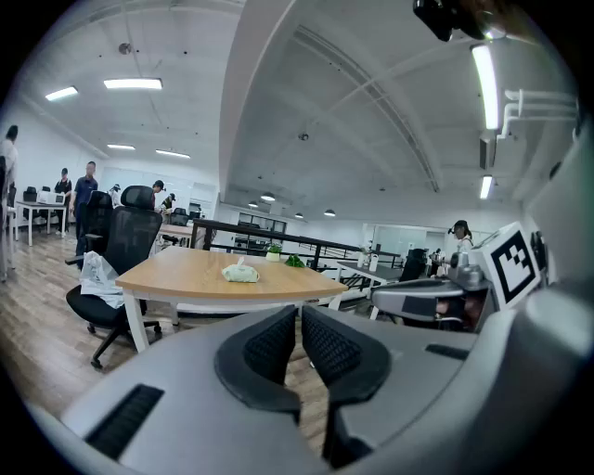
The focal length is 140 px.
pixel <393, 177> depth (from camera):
4.03 m
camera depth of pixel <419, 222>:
4.81 m
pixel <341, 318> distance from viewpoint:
0.08 m
